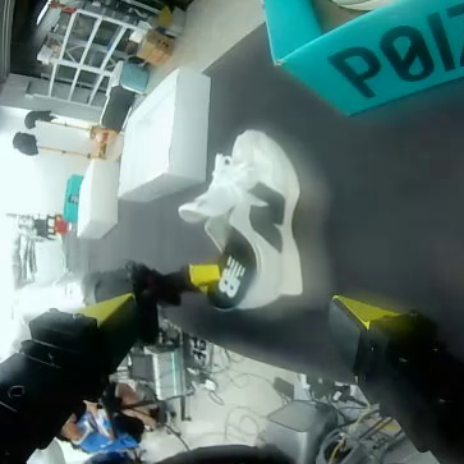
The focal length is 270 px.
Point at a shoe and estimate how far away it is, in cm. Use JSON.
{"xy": [247, 206], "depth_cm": 37.7}
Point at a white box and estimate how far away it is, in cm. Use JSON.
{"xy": [166, 129], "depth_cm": 59.2}
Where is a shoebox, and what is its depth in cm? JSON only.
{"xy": [354, 65], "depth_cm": 24.9}
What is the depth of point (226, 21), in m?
2.09
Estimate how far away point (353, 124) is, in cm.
35.3
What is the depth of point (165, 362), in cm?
174.2
